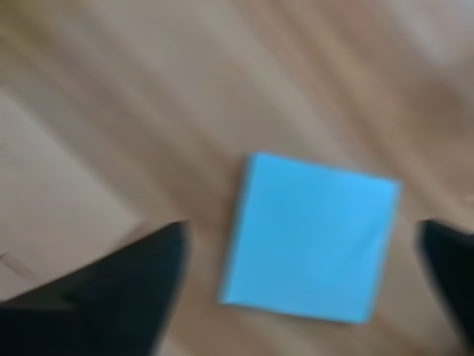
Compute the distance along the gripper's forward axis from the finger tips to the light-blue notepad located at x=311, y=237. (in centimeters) Roughly 4.7 cm.
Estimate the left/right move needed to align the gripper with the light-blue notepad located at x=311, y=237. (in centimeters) Right by 0.7 cm.
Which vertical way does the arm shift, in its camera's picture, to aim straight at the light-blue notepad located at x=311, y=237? Down.
